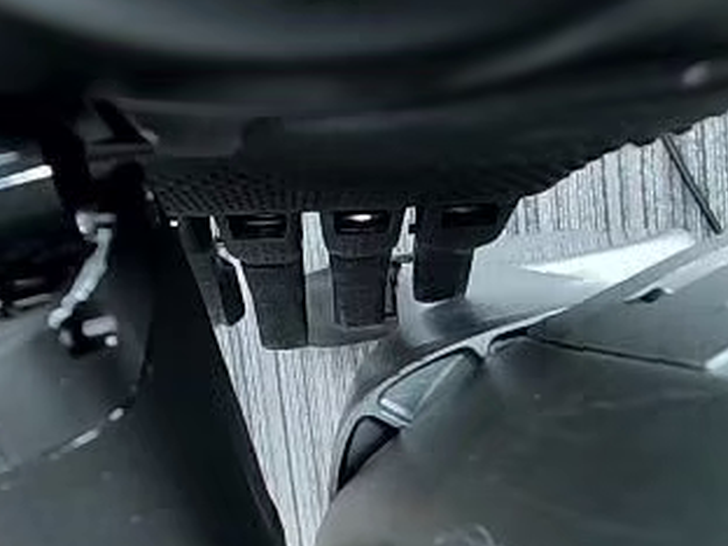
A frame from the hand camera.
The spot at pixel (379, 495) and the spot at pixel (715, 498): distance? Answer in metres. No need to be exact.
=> About 0.05 m
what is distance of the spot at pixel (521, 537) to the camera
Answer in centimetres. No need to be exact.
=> About 8 cm
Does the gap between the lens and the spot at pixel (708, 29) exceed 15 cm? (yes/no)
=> No
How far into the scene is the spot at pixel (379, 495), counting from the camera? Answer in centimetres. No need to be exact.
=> About 11 cm
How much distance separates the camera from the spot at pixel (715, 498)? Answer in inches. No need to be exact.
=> About 3 in
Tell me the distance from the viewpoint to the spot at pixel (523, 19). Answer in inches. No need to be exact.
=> About 2 in
